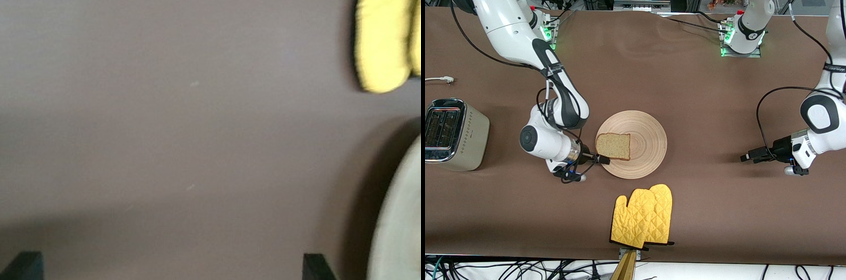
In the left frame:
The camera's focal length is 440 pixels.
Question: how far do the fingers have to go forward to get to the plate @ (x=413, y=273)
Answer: 0.324 metres.

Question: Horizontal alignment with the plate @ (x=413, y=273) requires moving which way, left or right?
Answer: Right.

